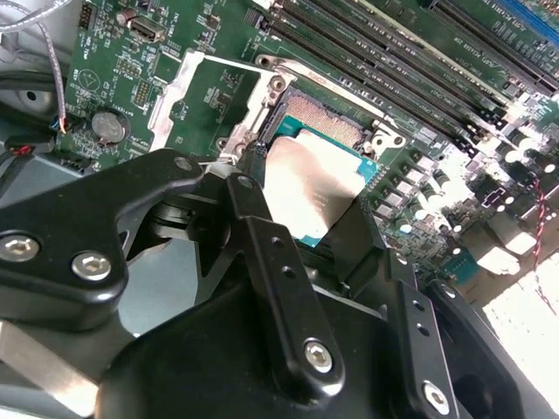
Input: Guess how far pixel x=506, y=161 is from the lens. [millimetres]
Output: The distance between the lens and pixel x=506, y=161 is 221 millimetres.
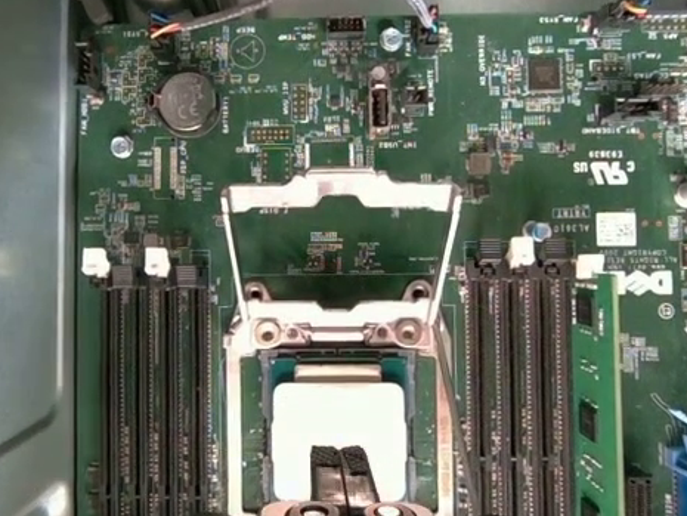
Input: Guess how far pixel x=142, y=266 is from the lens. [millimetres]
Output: The distance between the lens and pixel x=142, y=266 is 196 millimetres.
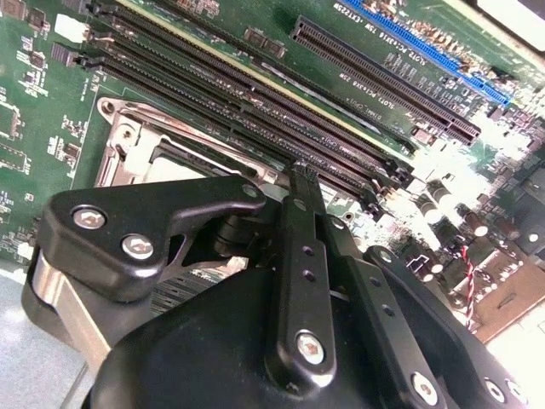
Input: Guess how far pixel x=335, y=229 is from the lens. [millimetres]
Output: The distance between the lens and pixel x=335, y=229 is 119 millimetres.
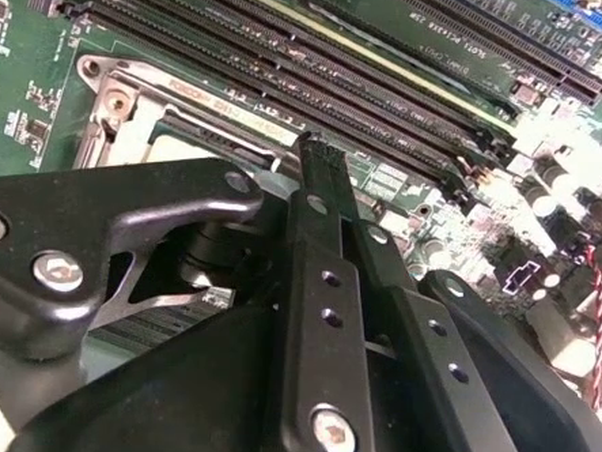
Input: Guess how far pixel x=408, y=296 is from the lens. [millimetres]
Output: The distance between the lens and pixel x=408, y=296 is 102 millimetres.
